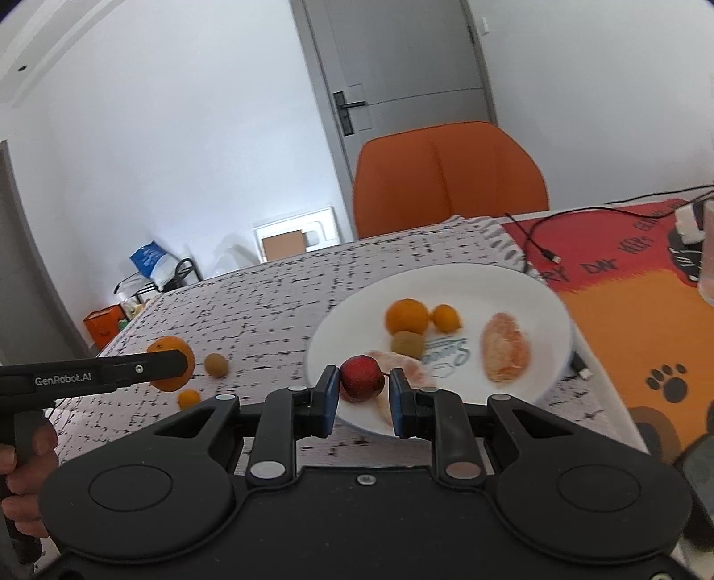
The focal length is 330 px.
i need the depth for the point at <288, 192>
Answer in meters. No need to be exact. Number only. 1.7
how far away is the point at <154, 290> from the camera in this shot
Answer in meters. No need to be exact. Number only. 1.8
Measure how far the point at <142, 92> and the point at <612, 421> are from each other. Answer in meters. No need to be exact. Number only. 2.3
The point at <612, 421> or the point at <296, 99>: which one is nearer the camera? point at <612, 421>
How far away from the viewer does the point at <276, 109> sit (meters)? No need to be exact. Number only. 1.5
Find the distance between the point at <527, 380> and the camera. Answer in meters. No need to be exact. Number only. 0.2
